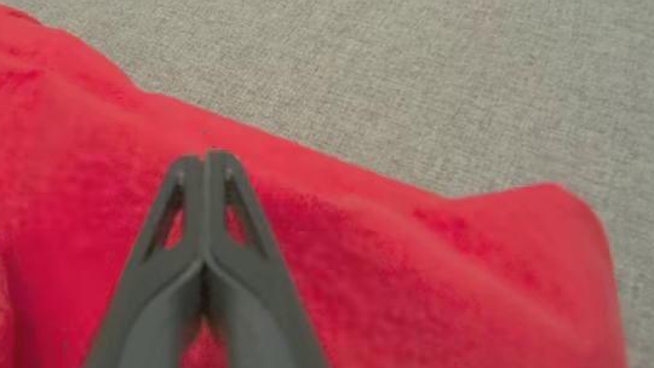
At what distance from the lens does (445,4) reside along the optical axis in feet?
0.771

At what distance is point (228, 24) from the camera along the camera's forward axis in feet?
0.732

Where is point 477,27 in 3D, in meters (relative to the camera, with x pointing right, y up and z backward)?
(0.053, 0.057, -0.226)

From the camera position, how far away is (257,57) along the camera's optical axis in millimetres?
211

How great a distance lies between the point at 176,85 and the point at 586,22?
0.482 feet

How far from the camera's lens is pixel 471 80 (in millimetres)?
208

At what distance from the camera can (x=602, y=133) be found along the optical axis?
0.196m

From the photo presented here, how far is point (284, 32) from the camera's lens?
0.724 feet

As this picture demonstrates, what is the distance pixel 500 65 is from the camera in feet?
0.698

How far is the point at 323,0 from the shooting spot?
234 millimetres

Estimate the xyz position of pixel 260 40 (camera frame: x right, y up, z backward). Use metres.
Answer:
(-0.024, 0.053, -0.218)

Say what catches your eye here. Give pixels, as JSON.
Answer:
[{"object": "red garment", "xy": [414, 295]}]

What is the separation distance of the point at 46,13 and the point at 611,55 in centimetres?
21.2

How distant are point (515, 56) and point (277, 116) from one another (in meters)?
0.084
